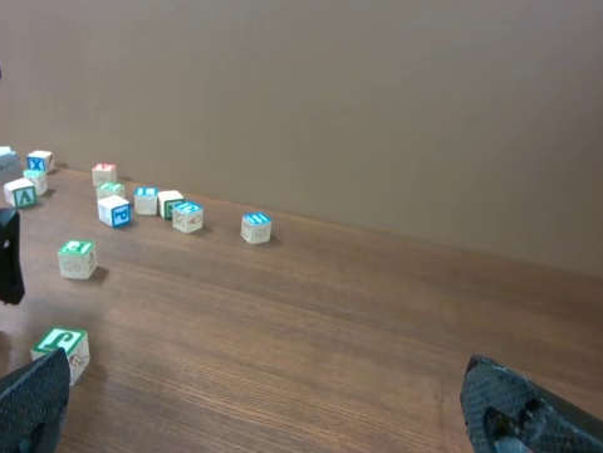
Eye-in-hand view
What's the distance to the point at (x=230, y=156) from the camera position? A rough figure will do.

~63 centimeters

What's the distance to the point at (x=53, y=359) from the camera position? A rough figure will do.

~8 centimeters

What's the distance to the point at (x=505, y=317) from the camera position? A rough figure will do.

~48 centimeters

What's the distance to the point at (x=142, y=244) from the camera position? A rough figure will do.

~50 centimeters

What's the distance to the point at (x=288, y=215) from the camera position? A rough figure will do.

~64 centimeters

